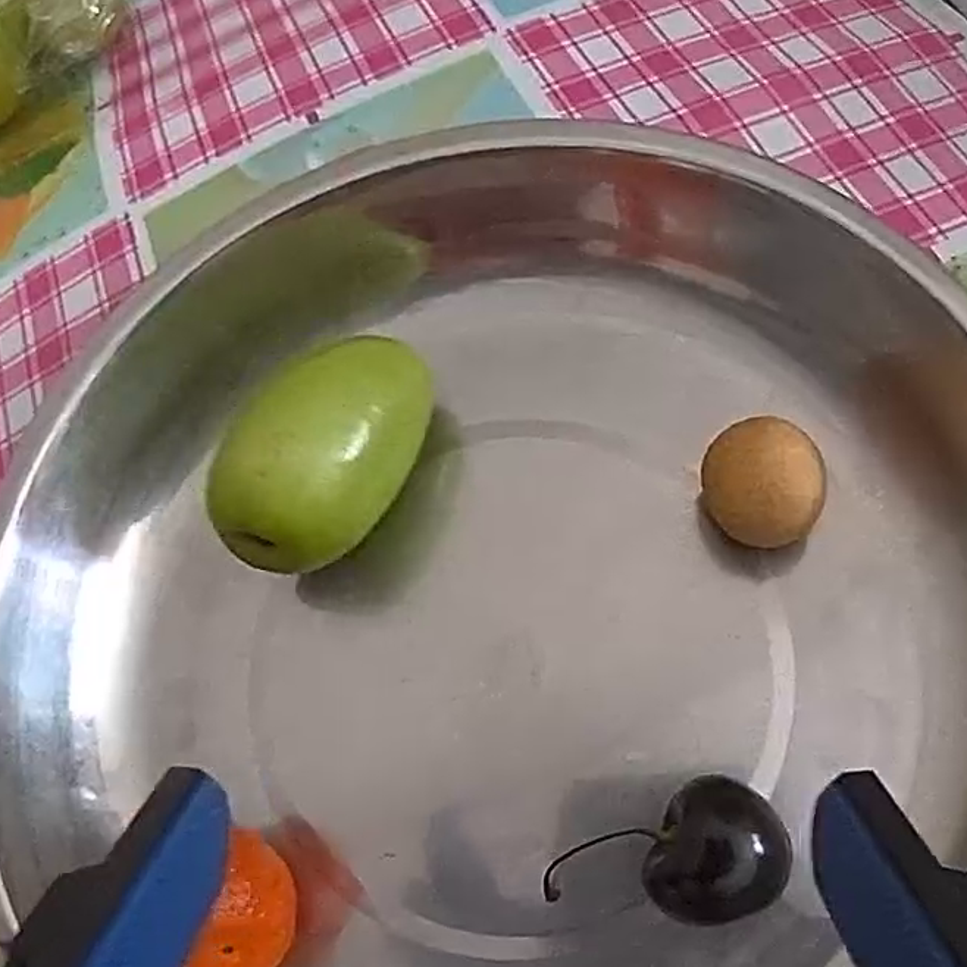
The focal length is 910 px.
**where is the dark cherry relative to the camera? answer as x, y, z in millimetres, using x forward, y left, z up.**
(146, -35, -58)

